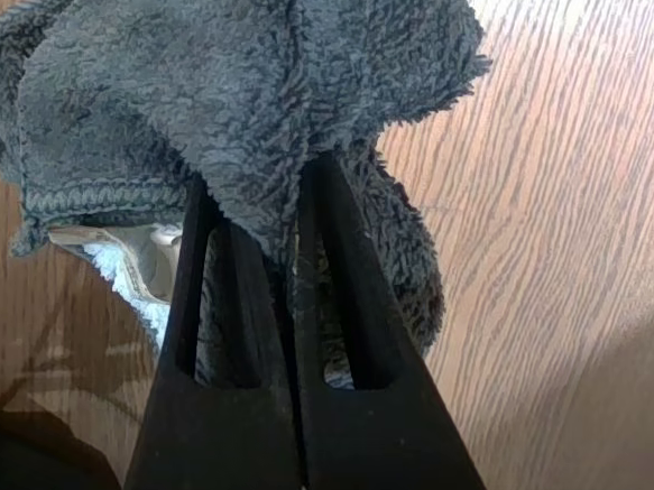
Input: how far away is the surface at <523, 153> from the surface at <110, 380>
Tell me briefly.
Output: Around 0.334 meters, point to point.
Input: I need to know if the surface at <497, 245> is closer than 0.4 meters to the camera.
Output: no
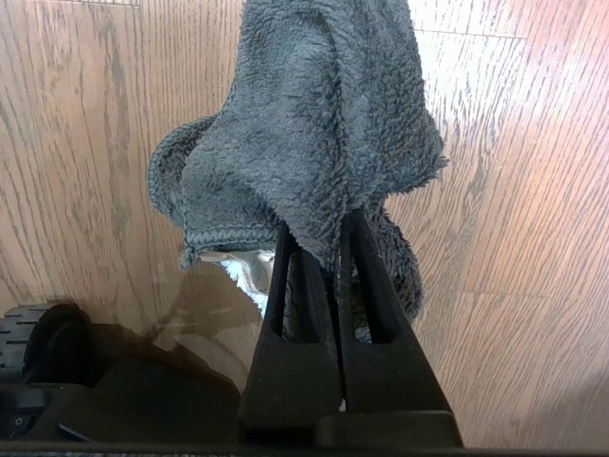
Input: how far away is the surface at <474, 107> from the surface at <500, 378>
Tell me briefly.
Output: Around 0.380 meters, point to point.
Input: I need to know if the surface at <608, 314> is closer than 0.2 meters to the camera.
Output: no
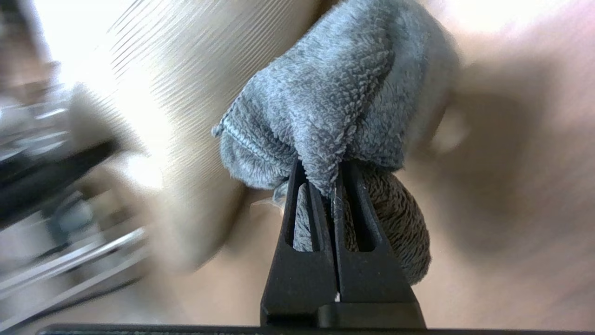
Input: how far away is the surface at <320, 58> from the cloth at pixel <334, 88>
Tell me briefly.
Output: Around 0.014 meters, point to point.
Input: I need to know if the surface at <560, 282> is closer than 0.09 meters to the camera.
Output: no
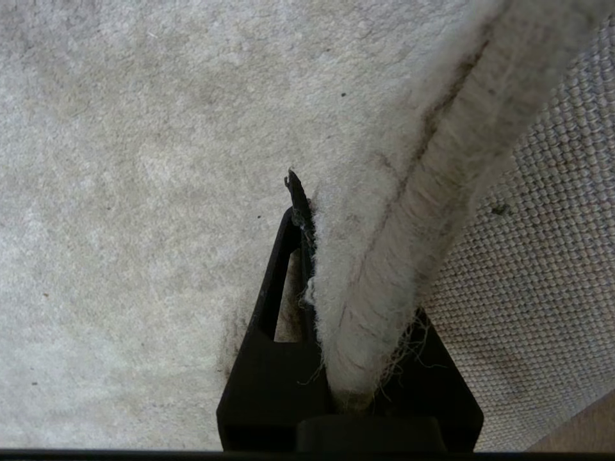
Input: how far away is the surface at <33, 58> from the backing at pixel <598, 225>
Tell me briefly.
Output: Around 0.178 meters, point to point.
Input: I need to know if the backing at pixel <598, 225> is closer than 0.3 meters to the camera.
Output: yes
